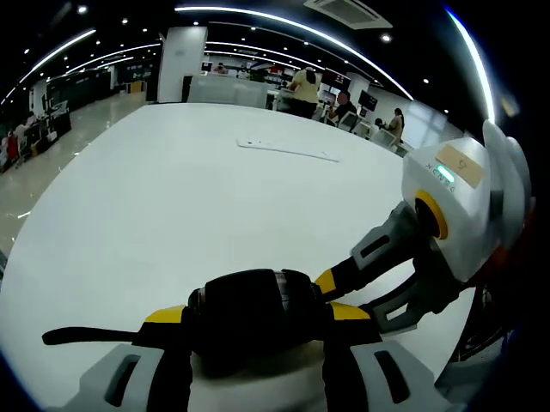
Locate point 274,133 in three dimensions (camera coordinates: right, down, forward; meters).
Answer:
(0.026, -0.262, 0.525)

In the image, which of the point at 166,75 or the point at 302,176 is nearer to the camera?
the point at 302,176

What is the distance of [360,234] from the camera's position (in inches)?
10.34

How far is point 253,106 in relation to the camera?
97.1cm

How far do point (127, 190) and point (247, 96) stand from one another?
39.43 inches

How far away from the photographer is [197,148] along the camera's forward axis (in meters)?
0.35

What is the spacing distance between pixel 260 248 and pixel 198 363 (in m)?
0.14

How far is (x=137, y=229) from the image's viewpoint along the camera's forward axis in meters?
0.18

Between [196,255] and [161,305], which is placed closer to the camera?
[161,305]

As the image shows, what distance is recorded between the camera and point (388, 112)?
4403mm

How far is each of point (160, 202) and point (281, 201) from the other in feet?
0.58

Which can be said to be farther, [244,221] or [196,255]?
[244,221]

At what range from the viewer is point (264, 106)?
99.1 cm

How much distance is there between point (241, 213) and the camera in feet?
0.78

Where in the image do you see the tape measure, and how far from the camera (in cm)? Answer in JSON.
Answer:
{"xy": [250, 296], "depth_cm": 7.8}

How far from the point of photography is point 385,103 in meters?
4.39

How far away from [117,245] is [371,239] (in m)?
0.26

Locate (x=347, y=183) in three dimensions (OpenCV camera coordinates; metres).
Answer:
(0.188, -0.080, 0.387)
